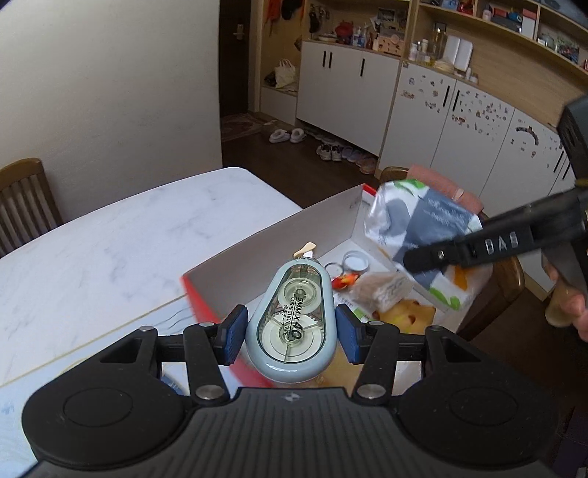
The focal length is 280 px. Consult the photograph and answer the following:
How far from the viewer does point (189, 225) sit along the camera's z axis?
44.6cm

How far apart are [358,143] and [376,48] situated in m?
0.821

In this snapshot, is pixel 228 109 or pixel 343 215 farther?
pixel 228 109

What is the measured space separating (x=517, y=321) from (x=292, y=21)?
3.021 meters

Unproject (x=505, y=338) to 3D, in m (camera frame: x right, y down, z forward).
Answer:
(1.110, 0.483, 1.044)

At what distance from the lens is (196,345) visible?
8.4cm

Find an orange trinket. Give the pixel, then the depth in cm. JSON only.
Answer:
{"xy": [346, 281], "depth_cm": 34.6}

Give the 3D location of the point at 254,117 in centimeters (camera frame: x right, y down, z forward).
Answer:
(-41.1, -142.1, 282.2)

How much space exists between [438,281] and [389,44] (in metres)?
2.130

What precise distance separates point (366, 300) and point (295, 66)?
8.864 feet

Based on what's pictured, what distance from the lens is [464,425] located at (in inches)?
1.61

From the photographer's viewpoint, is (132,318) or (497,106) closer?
(132,318)

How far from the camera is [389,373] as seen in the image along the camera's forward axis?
6.7 cm

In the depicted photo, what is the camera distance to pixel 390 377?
6.5 cm

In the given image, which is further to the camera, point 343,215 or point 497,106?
point 497,106

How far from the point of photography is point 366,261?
1.346 ft

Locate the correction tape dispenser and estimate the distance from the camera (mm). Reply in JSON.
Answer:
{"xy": [291, 323], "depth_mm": 138}

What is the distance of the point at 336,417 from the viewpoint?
0.051 metres

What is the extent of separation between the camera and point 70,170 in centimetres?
83.0
